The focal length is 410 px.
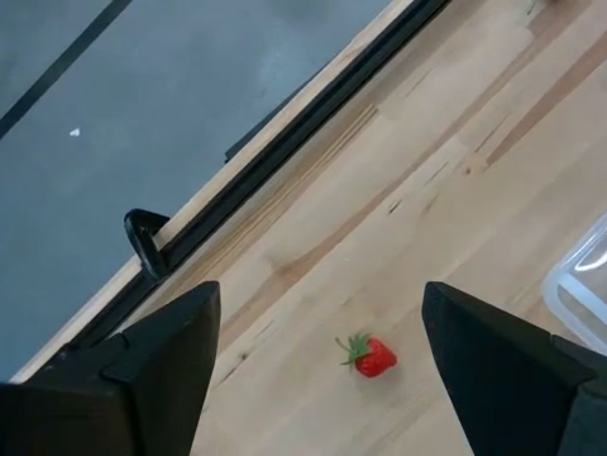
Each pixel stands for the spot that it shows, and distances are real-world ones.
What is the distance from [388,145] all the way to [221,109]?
3.652 feet

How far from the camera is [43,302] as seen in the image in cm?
143.4

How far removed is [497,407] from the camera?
7.7cm

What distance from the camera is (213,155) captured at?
1378 mm

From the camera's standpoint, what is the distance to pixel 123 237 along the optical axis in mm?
1400

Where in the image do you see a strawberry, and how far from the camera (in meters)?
(373, 355), 0.344 meters

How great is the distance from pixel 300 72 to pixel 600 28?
1077mm

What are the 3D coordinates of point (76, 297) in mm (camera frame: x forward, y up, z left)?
(1411, -242, 798)

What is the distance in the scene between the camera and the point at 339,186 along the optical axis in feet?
1.298

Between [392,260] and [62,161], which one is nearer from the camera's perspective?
[392,260]

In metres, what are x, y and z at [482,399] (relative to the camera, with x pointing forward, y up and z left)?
(0.081, -0.034, -0.035)

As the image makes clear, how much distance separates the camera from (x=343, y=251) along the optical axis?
386mm

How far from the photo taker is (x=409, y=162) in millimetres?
386

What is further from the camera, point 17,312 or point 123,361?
point 17,312

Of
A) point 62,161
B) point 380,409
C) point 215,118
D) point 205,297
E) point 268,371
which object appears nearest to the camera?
point 205,297

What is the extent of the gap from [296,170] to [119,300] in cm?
22.2

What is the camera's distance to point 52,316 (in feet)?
4.660

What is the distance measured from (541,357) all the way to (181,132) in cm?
146.6
